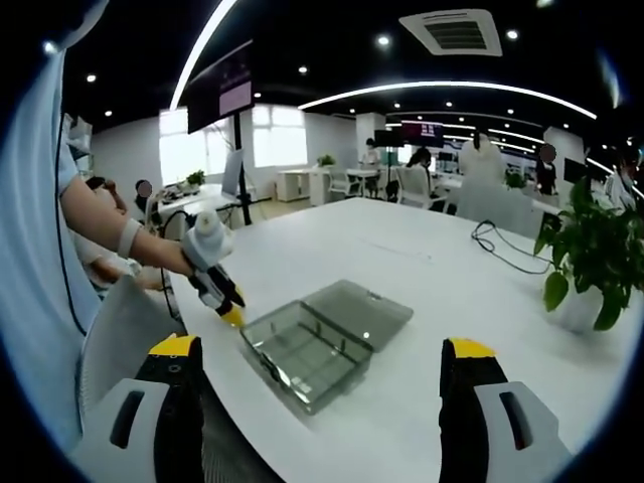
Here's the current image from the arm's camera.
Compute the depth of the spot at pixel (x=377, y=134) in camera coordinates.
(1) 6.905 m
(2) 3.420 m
2
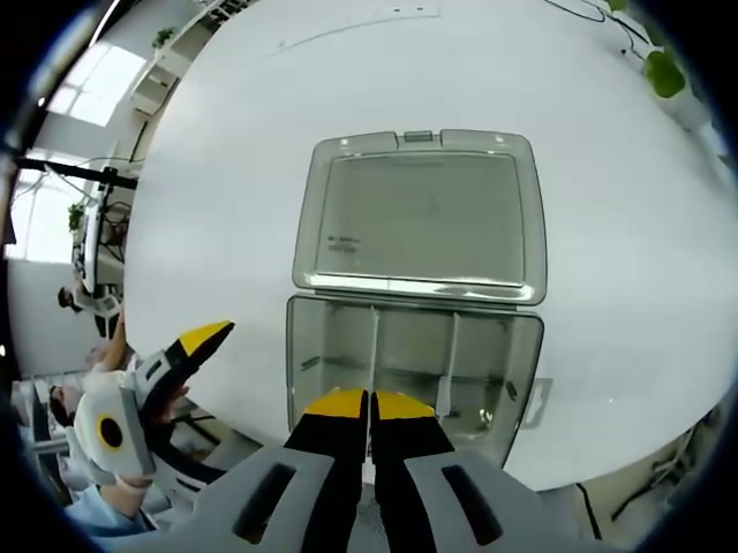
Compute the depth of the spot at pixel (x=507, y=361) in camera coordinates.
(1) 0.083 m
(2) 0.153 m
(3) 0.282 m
2
